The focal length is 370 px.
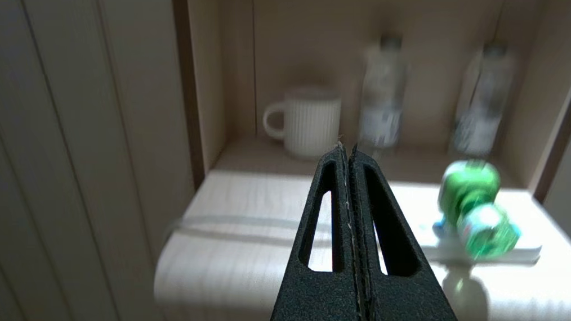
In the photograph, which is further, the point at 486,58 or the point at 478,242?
the point at 486,58

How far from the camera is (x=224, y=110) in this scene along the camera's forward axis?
0.589 meters

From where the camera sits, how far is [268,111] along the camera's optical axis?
21.77 inches

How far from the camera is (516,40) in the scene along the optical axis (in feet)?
1.609

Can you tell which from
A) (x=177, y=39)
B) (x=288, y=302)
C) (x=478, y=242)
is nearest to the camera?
(x=288, y=302)

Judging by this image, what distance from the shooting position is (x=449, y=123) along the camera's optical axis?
1.863ft

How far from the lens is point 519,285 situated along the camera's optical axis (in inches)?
12.54

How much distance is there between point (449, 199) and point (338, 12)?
1.082ft

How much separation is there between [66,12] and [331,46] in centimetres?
34.5

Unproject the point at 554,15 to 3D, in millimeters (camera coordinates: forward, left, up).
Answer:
(436, -346, 188)

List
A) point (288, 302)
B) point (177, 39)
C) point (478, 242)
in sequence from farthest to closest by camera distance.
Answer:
point (177, 39)
point (478, 242)
point (288, 302)

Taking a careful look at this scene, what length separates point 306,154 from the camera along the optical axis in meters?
0.543

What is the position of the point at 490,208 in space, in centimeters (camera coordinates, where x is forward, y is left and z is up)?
(29.1, -17.5, -4.1)

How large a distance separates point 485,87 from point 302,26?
0.905 feet

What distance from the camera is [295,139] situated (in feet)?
1.758

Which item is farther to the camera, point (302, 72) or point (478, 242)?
point (302, 72)

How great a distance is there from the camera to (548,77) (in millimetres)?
438

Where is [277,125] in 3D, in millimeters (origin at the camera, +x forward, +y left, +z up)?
(592, 10, 57)

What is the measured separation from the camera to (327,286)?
0.078 metres

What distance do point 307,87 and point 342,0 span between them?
0.135 meters

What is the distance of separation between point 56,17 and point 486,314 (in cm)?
58.5

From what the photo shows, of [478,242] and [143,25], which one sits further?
[143,25]

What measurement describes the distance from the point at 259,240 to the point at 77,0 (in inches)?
14.02
